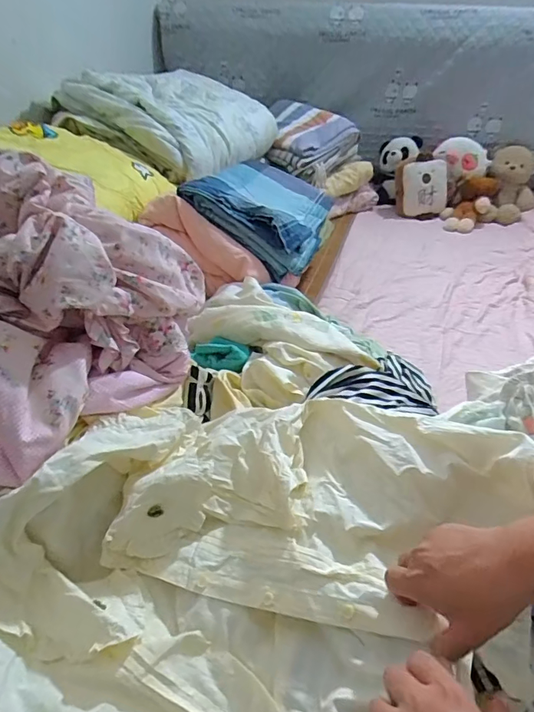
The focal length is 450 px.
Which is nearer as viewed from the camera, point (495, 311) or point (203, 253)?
point (203, 253)

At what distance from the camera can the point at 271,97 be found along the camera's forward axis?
174.2cm

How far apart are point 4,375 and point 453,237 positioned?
4.483ft

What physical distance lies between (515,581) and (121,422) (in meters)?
0.430

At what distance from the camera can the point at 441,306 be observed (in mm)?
1099

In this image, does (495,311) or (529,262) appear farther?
(529,262)

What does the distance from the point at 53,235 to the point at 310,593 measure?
46.3 centimetres

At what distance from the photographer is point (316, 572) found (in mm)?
455

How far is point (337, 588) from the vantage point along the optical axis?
44.2 cm

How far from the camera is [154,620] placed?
480mm

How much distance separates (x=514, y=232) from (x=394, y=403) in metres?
1.064

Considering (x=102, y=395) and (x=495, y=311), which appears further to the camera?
(x=495, y=311)

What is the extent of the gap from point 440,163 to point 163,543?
1.453m

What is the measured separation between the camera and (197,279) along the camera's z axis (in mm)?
680

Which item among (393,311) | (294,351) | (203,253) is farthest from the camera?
(393,311)

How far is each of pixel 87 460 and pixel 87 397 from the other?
0.085 meters

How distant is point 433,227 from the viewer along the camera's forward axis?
1490 mm

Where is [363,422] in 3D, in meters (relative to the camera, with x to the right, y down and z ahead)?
(0.118, 0.081, 0.556)

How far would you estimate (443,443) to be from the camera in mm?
498

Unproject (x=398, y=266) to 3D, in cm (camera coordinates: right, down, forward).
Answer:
(36.5, -24.8, 126.1)

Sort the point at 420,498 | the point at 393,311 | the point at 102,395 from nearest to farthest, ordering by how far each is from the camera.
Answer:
the point at 420,498
the point at 102,395
the point at 393,311

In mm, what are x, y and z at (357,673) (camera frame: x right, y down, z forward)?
(81, 285, 408)

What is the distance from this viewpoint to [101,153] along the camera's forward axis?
0.932 meters
